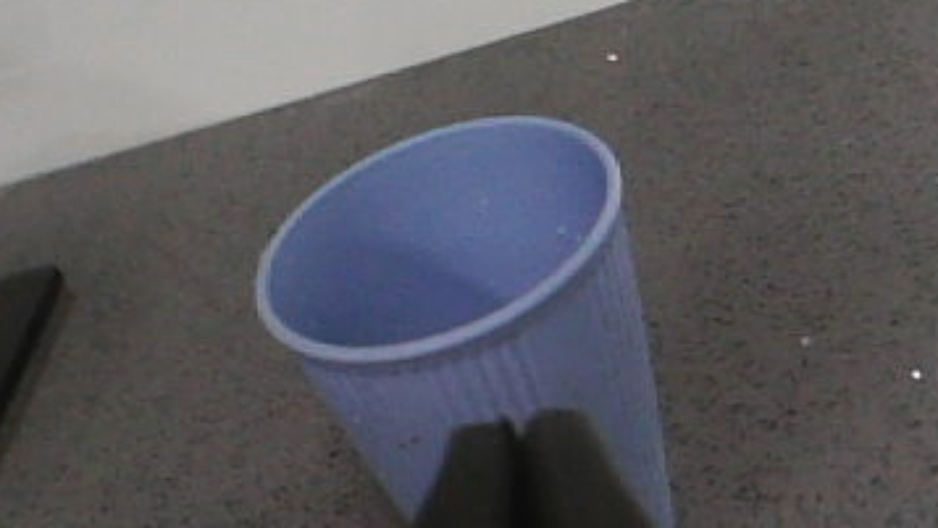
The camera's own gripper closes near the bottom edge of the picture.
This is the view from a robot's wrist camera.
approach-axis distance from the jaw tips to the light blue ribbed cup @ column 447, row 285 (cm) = 18.9
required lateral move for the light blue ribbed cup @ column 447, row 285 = left
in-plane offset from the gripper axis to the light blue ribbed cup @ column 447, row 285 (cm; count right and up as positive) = (-1.7, -6.9)
